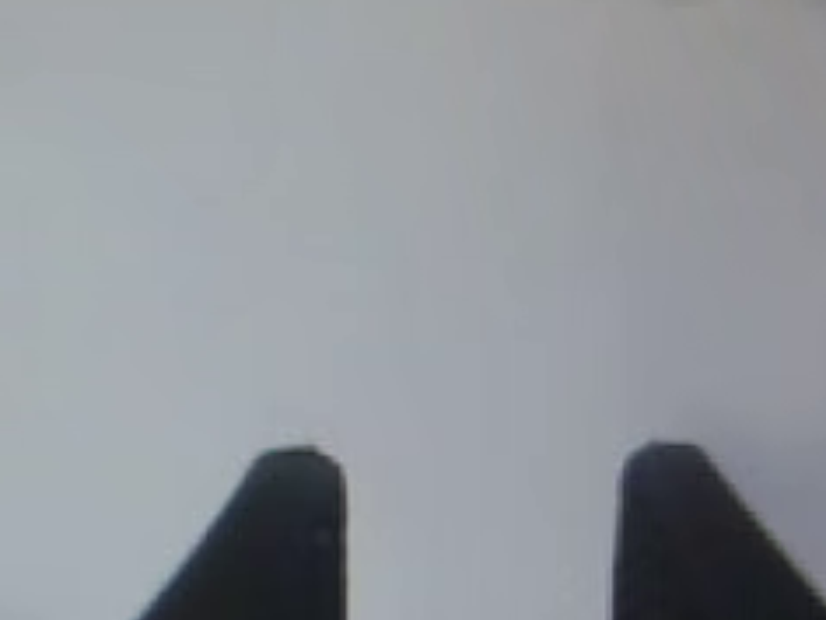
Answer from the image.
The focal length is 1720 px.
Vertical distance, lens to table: 35.6 cm
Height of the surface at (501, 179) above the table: 0.0 cm
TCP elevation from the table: 23.4 cm
